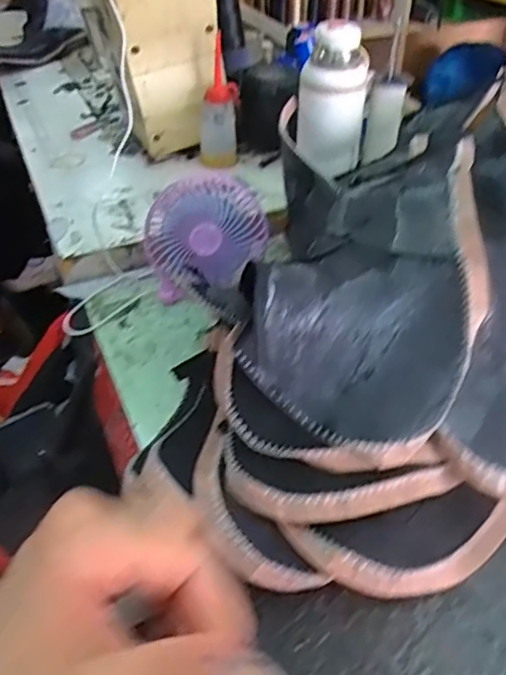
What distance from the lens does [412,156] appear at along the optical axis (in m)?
0.674

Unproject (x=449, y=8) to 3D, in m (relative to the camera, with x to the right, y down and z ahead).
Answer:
(0.689, -1.150, 2.070)

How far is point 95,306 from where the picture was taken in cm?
68.9

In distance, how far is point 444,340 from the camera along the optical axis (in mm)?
447

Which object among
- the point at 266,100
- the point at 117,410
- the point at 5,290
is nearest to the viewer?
the point at 117,410

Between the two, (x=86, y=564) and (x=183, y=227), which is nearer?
(x=86, y=564)

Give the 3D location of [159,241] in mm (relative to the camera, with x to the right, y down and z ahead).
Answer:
(-102, -106, 674)

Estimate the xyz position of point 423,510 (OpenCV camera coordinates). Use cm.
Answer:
(12.0, 12.0, 44.9)

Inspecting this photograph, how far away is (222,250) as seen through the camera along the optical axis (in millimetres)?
663

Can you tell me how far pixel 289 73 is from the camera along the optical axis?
87.1 centimetres

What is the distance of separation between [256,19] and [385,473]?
1878 mm

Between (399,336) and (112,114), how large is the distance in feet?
2.476

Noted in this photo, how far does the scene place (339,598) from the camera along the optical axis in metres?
0.425

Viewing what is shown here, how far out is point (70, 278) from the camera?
2.384 ft

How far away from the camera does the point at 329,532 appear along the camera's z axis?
16.73 inches

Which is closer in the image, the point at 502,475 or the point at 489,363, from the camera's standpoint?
the point at 502,475

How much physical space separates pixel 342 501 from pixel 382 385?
8.5 cm

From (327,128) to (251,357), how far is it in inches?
17.10

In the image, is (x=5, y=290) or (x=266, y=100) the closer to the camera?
(x=266, y=100)

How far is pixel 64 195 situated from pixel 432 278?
54.1cm

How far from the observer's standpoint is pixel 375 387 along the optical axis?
452 mm

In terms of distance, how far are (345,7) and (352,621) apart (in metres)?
2.068

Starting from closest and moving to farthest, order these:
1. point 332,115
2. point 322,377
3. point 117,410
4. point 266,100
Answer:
1. point 322,377
2. point 117,410
3. point 332,115
4. point 266,100
